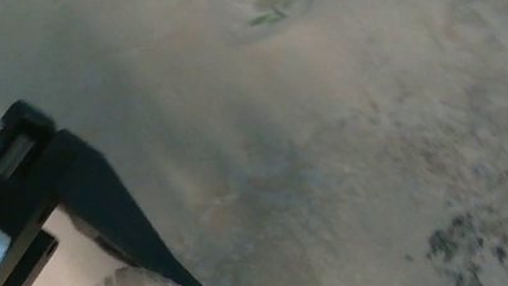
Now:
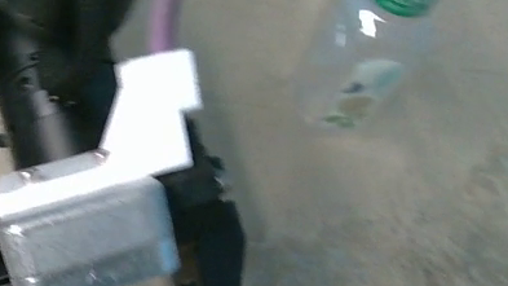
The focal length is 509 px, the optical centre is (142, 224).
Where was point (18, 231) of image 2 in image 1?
moved
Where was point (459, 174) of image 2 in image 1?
[433, 18]
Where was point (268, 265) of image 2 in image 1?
[242, 218]
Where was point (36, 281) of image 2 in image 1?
moved
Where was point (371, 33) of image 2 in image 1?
out of view
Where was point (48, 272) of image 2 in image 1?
moved
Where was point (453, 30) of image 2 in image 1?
out of view
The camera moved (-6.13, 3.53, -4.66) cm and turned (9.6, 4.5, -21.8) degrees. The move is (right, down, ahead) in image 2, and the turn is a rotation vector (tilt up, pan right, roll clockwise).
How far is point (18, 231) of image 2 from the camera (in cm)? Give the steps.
Match in image 1: it moved, so can't triangulate
Depth ≈ 11.7 cm
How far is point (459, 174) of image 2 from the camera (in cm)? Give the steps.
Match in image 1: (433, 18)
Lens distortion: small
Corrected for the turn = (433, 18) rotated by (-9.6, -4.5, 21.8) degrees = (410, 220)
Disparity in x = 410 − 459 = -49 px
Pixels from centre = 410 − 142 = 268 px
Depth = (focal length × move right − pixels from centre × move ahead) ÷ disparity = (509 × (-6.13) − 268 × (-4.66)) ÷ (-49) = (-3120.17 − (-1248.88)) ÷ (-49) = -1871.29 ÷ (-49) = 38.2 cm
